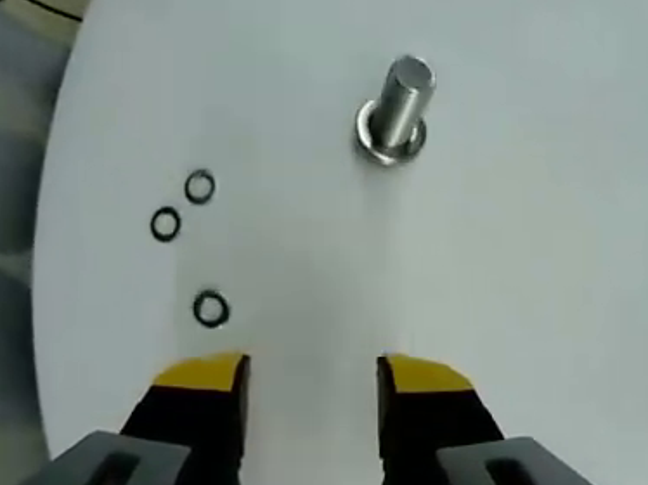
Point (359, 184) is 0 cm above the table.
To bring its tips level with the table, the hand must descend 4 cm.
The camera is 18 cm above the table.
